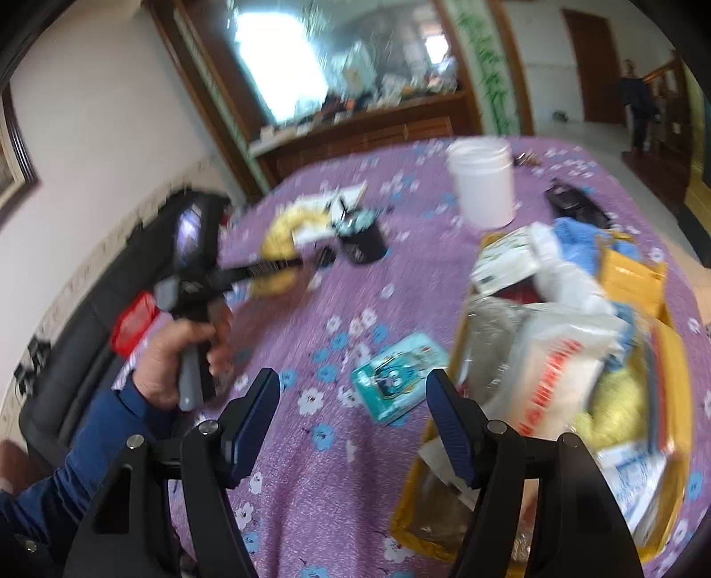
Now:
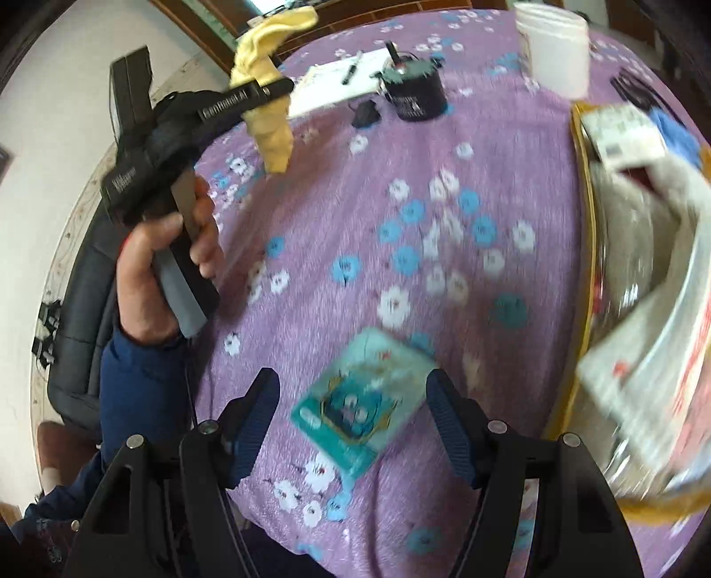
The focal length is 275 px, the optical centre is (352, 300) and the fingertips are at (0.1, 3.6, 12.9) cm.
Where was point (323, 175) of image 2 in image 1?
[284, 306]
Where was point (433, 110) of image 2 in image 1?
[373, 256]
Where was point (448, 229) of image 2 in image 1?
[355, 357]
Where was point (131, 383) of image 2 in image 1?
[125, 426]
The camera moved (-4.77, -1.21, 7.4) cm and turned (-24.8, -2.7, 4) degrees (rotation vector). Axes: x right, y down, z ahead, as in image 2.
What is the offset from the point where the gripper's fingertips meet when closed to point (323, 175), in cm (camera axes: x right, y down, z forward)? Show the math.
Same point in image 1: (284, 306)
Lens distortion: small
Corrected for the turn = (284, 306) rotated by (24.8, 2.7, -4) degrees = (289, 186)
Disparity in x = 289 − 323 = -34 px
Pixels from centre = 289 − 352 = -63 px
Depth = (focal length × move right − pixels from centre × move ahead) / disparity = (275 × (-4.77) − (-63) × 7.4) / (-34) = (-1311.75 − (-466.2)) / (-34) = -845.55 / (-34) = 24.9 cm
Right of the camera ≈ -2.8 cm
Down from the camera ≈ -12.3 cm
From the fingertips = (right, down, depth) − fingertips = (-2.8, -12.3, 24.9) − (0.1, 3.6, 12.9) = (-2.9, -15.9, 12.0) cm
Would the fingertips close on that exact spot? no
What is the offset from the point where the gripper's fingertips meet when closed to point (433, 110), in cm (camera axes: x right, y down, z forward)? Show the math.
Same point in image 1: (373, 256)
Lens distortion: too large to triangulate
Depth by eye ≈ 21.3 cm
Right of the camera ≈ 8.0 cm
Down from the camera ≈ -18.6 cm
From the fingertips = (right, down, depth) − fingertips = (8.0, -18.6, 21.3) − (0.1, 3.6, 12.9) = (7.9, -22.2, 8.4) cm
Would the fingertips close on that exact spot? no
